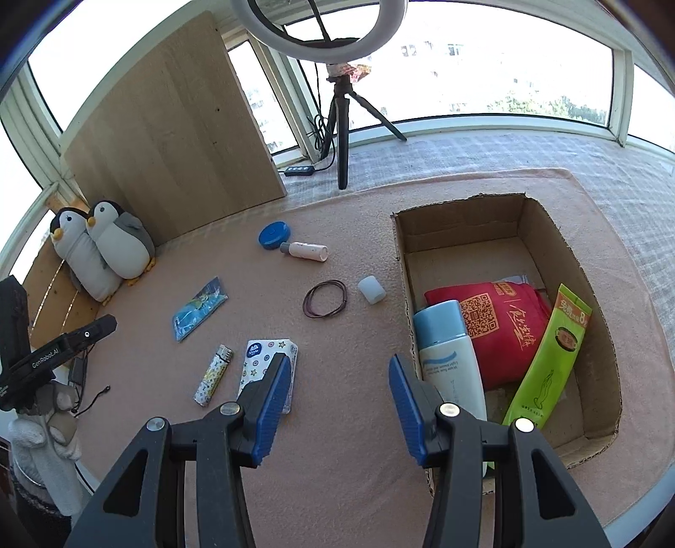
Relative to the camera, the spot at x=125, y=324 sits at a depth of 43 cm.
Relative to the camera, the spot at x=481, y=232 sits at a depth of 27 cm.
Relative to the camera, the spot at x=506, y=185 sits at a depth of 32 cm.
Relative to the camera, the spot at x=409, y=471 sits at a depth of 18 cm.
